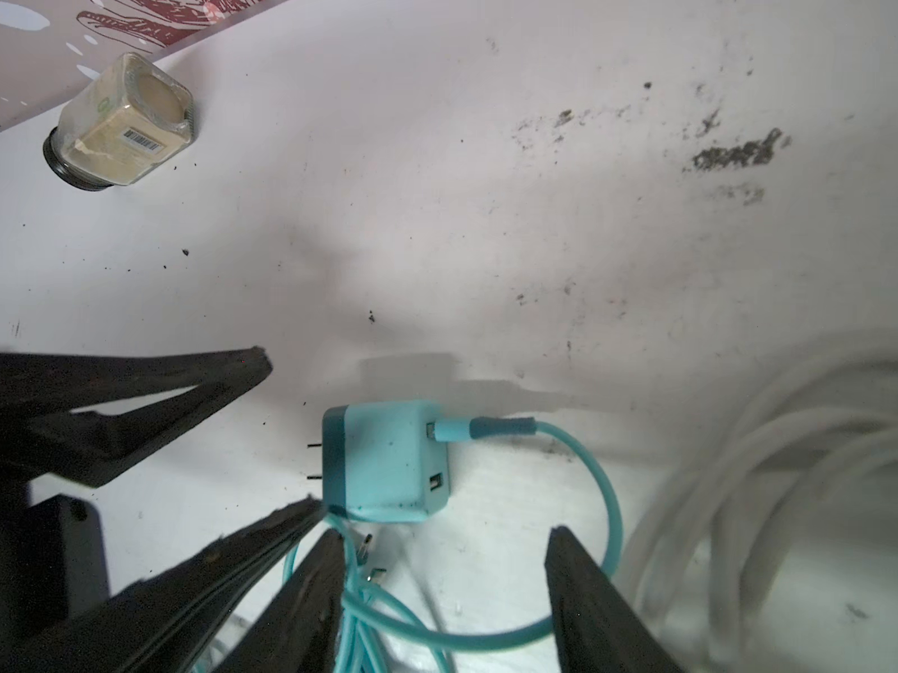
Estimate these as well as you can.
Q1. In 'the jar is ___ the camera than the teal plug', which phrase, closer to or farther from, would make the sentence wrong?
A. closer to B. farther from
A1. A

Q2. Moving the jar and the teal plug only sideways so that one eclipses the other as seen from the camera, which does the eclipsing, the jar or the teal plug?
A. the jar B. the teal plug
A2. B

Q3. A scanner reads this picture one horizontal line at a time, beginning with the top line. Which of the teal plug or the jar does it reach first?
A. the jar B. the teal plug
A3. A

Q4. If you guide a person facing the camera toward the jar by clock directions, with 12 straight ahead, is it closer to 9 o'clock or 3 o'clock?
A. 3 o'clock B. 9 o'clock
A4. A

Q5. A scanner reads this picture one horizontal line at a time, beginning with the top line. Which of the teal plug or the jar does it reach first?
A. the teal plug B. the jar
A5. B

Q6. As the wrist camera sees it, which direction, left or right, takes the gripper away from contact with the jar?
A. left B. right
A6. B

